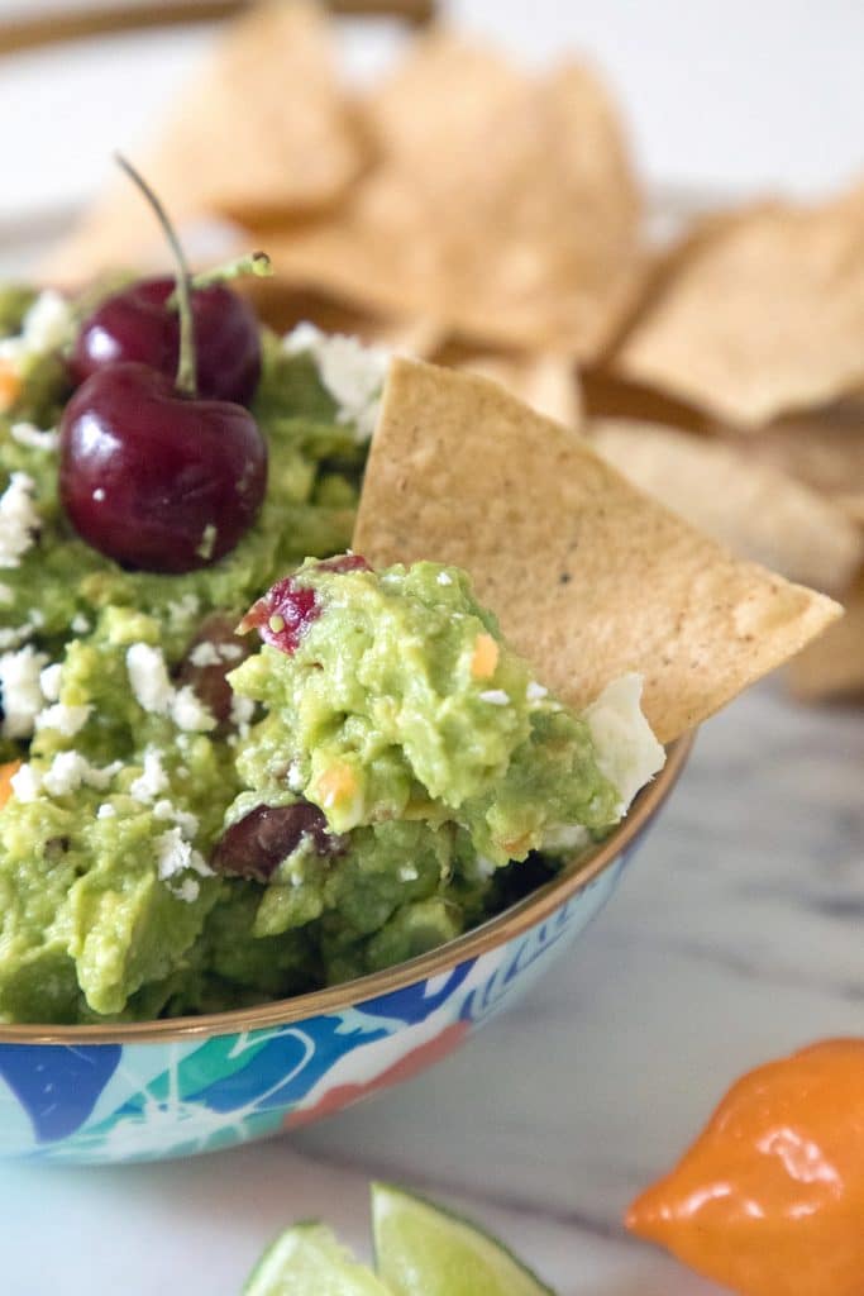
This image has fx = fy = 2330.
Input: If I'm looking through this camera, how far away is the pair of cherries? Answer in inches. Just the number.
Output: 11
Input: I'm wondering how far the tortilla chip at 572,551 is from the pair of cherries at 165,425. Answer in inches. Just the number.
Output: 2
Input: What distance is pixel 106,724 from the camera at? Answer in inches. Just the number.
Output: 11
